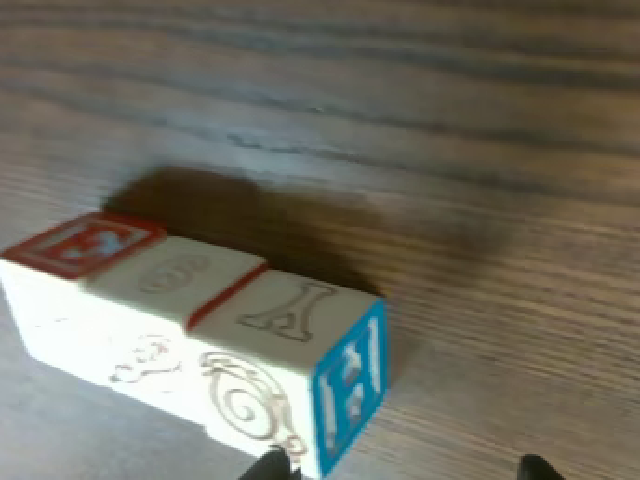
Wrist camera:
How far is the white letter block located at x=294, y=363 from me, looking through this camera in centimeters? Its depth is about 11.4 centimeters.
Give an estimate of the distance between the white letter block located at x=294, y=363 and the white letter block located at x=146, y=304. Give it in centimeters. About 3.8 centimeters, straight-line.
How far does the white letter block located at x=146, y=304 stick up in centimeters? It stands 3.3 centimeters high.
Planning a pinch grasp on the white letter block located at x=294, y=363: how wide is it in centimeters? Approximately 4.6 centimeters.
